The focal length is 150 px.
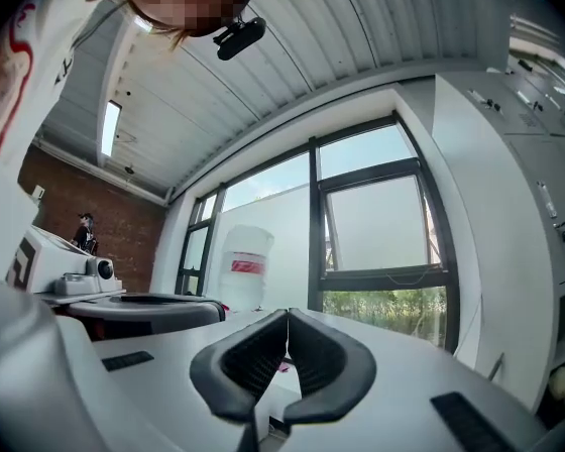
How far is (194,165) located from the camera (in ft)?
8.403

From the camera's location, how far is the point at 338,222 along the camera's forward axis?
1293mm

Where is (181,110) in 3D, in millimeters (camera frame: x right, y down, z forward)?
(-1338, -1512, 1531)

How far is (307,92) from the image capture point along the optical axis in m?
1.389

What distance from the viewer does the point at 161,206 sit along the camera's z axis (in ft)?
10.611

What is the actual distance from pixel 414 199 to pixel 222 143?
8.251ft

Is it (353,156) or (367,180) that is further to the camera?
(353,156)

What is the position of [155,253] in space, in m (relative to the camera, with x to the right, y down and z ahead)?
(-2.943, 0.615, 2.964)

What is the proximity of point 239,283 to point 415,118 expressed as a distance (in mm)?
1600

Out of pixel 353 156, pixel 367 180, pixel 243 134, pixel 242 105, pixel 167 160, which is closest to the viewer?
pixel 367 180

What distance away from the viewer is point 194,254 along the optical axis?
2392 millimetres

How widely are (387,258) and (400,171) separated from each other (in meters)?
0.703

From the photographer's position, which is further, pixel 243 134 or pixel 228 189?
pixel 228 189

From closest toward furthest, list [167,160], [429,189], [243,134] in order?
[429,189]
[243,134]
[167,160]

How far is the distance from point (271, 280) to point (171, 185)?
3351 mm

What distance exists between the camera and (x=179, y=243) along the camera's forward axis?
2574mm

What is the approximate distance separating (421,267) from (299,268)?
0.914 metres

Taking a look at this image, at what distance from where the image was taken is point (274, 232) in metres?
1.572

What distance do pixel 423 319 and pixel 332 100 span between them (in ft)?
6.705

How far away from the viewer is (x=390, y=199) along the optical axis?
1.077 metres

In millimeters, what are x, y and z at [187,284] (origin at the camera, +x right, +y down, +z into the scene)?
(-1726, 1026, 2412)

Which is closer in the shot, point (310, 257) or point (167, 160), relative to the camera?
point (310, 257)

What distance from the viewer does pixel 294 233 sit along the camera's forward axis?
142.9cm
